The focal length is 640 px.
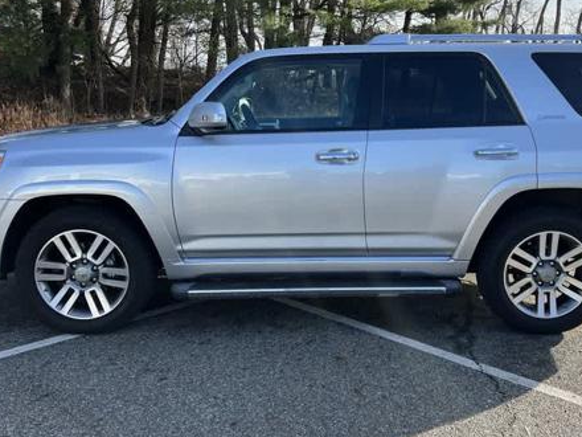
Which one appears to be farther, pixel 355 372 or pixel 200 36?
pixel 200 36

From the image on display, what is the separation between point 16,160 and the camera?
4160 millimetres

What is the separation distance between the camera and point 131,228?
13.9 ft

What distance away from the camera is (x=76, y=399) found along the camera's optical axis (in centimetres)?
351

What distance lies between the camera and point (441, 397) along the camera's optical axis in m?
3.44

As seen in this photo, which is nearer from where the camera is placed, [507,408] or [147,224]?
[507,408]

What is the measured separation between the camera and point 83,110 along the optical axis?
73.3 ft

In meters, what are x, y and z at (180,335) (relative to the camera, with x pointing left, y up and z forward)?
(0.73, -0.78, 4.34)

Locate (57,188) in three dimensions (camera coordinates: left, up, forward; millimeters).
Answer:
(1465, 190, 4097)

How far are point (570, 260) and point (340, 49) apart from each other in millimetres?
2045

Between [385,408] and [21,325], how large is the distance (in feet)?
8.67

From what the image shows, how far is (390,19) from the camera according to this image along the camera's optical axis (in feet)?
86.3

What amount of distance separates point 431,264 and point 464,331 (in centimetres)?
60

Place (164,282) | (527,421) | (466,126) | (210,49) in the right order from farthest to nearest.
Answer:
(210,49) > (164,282) > (466,126) > (527,421)

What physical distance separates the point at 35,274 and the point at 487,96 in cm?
315

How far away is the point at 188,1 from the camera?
20568mm

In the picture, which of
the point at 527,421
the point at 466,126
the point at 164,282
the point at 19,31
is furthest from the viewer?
the point at 19,31

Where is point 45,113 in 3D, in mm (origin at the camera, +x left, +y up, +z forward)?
(7163, 3087, 18983)

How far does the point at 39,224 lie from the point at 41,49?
53.4ft

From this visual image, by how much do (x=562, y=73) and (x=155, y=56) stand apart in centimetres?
2352

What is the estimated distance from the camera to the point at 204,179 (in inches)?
159

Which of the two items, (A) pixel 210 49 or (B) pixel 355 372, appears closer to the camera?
(B) pixel 355 372

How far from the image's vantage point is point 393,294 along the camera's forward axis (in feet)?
13.0
